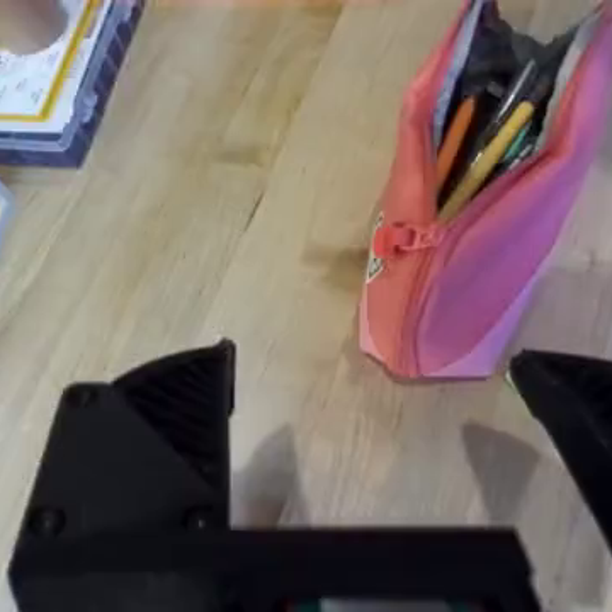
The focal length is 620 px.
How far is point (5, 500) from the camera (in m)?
0.388
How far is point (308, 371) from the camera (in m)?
0.377
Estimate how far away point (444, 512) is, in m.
0.330
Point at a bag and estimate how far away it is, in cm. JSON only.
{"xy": [456, 262], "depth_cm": 28.9}
